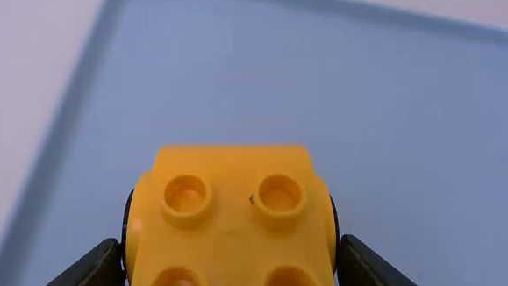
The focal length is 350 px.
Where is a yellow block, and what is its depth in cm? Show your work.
Location: (232, 237)
Endpoints: (126, 242), (335, 242)
Size in the image = 335 − 126 = 209 px
Actual size ≈ 5.1 cm
Depth = focal length × actual size ÷ size in the image = 350 × 5.1 ÷ 209 = 8.5 cm
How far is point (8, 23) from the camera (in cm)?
18.5
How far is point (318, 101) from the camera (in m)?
0.18
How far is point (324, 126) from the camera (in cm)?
17.3
